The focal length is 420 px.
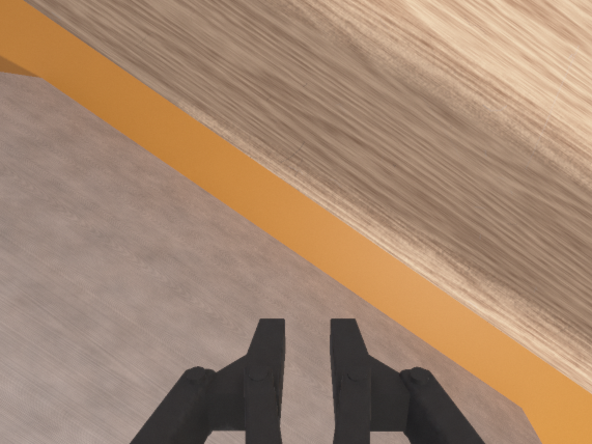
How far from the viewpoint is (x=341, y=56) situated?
24.8 cm

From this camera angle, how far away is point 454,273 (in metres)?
0.267

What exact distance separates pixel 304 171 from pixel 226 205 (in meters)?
0.939

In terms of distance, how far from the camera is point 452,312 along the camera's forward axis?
3.828 feet

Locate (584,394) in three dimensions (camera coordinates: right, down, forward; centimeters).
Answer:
(80.8, 48.2, 116.4)

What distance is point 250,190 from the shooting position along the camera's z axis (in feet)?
3.846

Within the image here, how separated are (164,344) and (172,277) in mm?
169

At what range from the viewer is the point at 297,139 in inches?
10.36

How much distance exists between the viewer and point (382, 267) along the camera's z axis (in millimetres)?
1167

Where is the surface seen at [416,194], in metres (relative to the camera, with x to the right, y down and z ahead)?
(0.075, -0.017, 0.260)

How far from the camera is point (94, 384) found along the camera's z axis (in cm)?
46.7

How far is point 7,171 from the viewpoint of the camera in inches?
28.02

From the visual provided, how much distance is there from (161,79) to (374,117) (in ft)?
0.444

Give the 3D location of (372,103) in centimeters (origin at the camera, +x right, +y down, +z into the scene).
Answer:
(4.6, -7.1, 25.2)

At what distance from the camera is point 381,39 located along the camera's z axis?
0.243m

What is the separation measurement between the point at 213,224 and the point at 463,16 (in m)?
0.848
